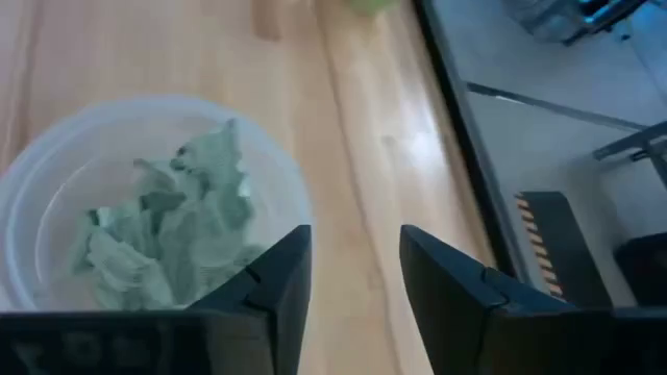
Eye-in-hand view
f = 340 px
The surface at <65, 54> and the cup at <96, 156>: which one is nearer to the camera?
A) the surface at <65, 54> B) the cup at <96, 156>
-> B
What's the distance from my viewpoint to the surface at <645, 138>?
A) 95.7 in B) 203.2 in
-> A
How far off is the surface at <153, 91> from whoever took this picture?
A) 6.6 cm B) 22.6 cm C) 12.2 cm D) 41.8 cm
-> B
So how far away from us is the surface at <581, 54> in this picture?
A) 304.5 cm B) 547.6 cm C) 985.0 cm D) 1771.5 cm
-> A
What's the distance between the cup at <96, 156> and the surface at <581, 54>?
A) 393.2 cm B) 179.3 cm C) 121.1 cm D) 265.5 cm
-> A
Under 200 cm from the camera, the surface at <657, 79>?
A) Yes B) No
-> B
